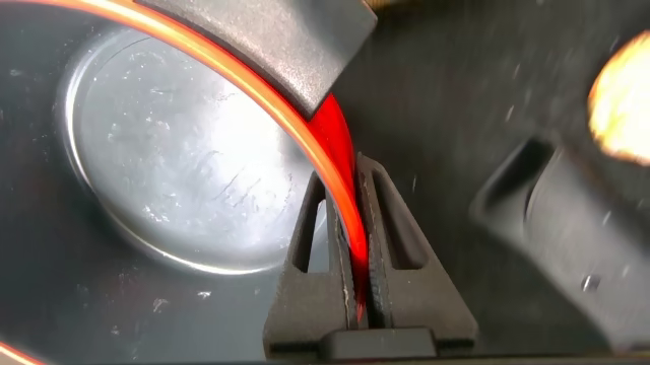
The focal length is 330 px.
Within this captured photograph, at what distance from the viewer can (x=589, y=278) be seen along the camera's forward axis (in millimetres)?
209

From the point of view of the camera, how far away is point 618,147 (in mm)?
206

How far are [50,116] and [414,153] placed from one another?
210 mm

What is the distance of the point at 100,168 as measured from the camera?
14.2 centimetres

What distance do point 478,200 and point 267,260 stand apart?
6.67 inches

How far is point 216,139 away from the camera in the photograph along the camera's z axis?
130mm

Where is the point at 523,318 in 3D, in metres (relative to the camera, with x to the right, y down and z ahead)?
(0.160, 0.107, 0.253)

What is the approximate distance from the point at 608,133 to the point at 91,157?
28.8 centimetres

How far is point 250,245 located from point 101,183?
7.2 cm

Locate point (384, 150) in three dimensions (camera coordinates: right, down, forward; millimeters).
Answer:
(49, -23, 244)

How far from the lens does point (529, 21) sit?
214 millimetres

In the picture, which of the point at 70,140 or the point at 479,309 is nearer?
the point at 70,140

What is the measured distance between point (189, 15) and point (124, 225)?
0.125m

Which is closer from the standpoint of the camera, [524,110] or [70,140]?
[70,140]

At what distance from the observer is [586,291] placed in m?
0.214

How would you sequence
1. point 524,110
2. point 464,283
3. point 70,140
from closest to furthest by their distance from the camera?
point 70,140 < point 524,110 < point 464,283

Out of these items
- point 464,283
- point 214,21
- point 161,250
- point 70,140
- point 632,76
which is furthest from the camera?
point 464,283

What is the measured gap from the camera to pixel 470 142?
235 millimetres

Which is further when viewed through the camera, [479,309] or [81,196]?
[479,309]

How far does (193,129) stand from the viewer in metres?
0.129

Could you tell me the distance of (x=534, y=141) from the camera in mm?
226

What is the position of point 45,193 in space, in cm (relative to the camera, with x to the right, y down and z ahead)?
(-11.3, 0.5, 13.4)

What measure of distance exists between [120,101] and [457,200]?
0.722ft
